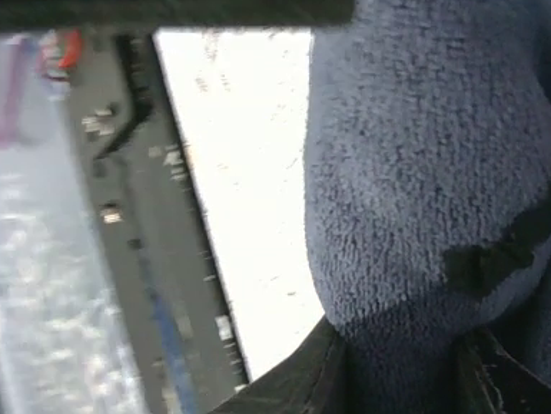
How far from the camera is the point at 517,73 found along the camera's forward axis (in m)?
0.099

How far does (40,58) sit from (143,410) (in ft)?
0.699

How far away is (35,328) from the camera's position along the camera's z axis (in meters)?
0.551

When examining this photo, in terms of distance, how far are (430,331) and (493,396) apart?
27 mm

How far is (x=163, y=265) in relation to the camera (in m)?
0.316

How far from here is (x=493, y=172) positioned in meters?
0.100

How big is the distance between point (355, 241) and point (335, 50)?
3.3cm

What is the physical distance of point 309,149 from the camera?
4.60 inches

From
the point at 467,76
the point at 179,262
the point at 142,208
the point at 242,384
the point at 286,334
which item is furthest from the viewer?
the point at 142,208

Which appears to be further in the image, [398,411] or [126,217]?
[126,217]

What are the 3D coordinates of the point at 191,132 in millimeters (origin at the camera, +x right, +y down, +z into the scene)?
(-33, -31, 274)

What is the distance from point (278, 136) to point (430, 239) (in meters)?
0.123

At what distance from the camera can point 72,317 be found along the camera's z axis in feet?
1.503

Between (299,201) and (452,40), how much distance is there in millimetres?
123

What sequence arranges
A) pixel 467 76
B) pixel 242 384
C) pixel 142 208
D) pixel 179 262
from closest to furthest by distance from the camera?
pixel 467 76 → pixel 242 384 → pixel 179 262 → pixel 142 208

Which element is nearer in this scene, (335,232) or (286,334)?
(335,232)

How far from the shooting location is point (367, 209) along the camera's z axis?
0.108 m

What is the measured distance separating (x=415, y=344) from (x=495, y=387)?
25mm

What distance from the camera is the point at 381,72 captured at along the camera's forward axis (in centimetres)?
10.3

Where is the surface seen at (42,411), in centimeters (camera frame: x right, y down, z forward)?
(-19.9, 18.0, 58.5)

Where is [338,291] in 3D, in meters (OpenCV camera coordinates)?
(0.012, 0.016, 0.115)

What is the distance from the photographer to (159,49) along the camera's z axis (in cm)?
28.8

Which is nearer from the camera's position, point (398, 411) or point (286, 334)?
point (398, 411)
